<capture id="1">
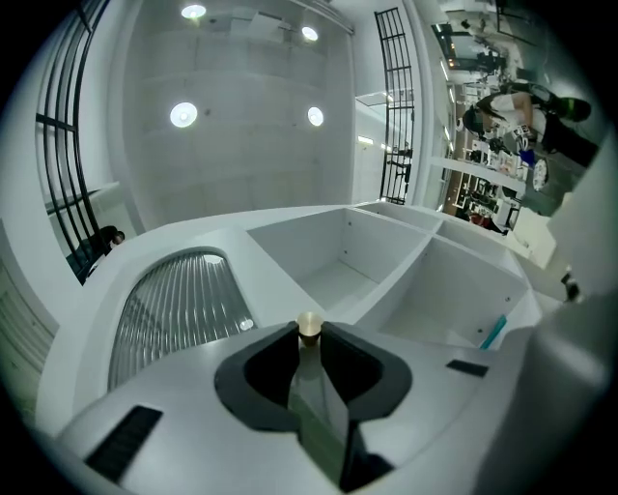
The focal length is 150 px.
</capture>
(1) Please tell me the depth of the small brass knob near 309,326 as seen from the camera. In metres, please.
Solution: 0.11m
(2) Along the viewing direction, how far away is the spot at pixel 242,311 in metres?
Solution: 0.14m
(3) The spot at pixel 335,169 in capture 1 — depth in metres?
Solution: 4.85m
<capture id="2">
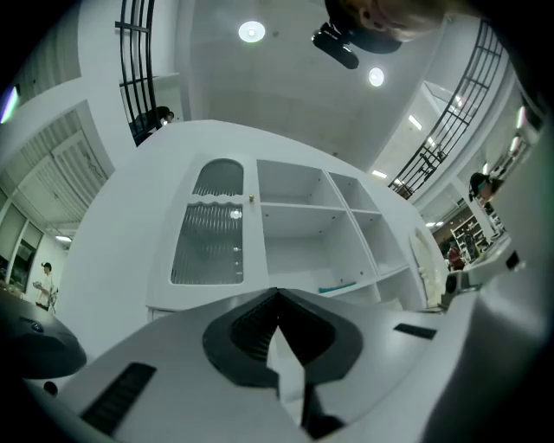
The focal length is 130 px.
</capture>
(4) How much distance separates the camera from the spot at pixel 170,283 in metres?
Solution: 0.24m
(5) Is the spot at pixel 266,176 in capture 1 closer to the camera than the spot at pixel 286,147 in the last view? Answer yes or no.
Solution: No
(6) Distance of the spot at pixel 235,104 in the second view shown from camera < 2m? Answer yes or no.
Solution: No
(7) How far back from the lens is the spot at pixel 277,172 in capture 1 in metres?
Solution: 4.21m
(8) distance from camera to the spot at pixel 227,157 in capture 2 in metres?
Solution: 0.55m
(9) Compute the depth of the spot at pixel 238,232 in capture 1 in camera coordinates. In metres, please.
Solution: 0.30m
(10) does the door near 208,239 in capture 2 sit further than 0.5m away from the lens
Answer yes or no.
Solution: No
